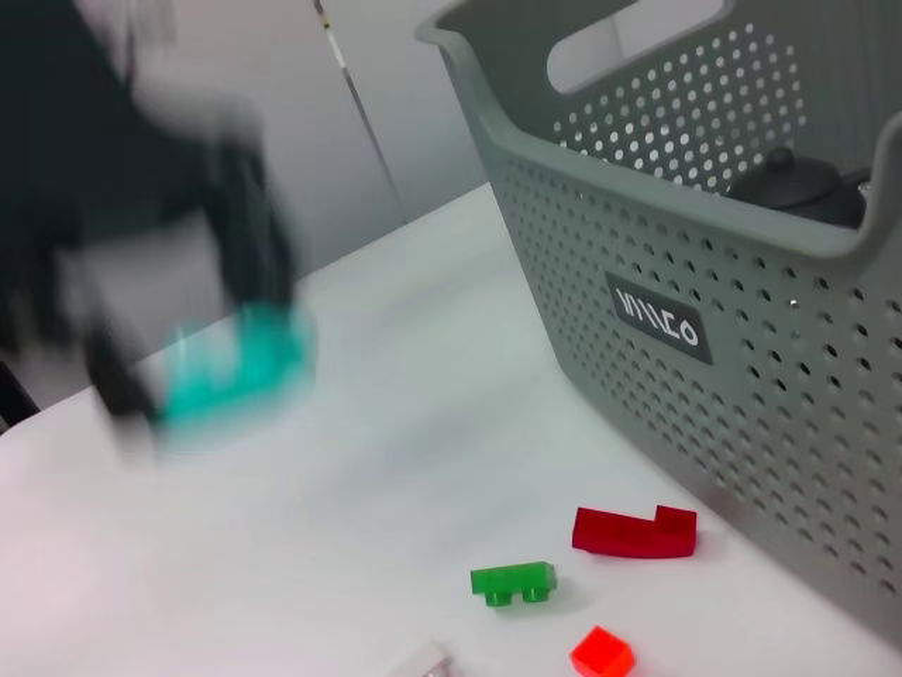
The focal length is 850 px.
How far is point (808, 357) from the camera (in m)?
0.23
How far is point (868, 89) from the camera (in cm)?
48.5
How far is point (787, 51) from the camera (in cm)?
47.6
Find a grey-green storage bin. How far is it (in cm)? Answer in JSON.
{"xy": [758, 391], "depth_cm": 25.8}
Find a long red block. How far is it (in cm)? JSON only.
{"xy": [612, 535], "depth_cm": 34.3}
